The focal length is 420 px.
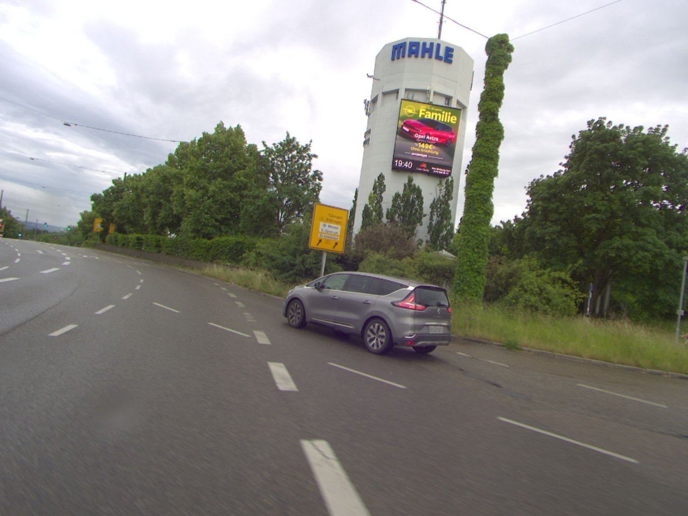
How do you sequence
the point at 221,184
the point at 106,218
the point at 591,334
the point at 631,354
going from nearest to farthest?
1. the point at 631,354
2. the point at 591,334
3. the point at 221,184
4. the point at 106,218

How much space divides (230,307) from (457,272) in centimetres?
951

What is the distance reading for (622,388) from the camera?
9011 millimetres

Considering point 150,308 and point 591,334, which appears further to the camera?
point 591,334

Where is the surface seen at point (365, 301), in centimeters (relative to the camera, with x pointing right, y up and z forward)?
(48, -92, 929)

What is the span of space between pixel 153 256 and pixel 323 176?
1921cm

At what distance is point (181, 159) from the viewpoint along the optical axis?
47.4 meters

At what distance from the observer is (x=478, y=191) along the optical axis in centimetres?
1747

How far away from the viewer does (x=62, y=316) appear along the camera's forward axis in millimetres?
8262

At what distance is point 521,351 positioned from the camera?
12895 mm

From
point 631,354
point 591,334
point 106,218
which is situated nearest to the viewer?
point 631,354

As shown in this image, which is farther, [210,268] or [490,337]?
[210,268]

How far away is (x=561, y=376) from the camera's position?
31.2 feet

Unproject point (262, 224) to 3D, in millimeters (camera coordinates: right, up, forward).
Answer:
(-6739, 2698, 35869)

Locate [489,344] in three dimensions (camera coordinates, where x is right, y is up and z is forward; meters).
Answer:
(4.66, -2.64, 13.27)

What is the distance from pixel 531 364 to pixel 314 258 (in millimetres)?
11840

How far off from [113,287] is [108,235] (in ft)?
167

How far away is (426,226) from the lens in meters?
59.5

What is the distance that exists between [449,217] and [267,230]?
2884cm

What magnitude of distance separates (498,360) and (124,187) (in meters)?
62.8

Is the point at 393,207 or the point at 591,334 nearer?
the point at 591,334

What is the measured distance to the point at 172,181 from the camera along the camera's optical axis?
39.8 m

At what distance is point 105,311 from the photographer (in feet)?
31.5
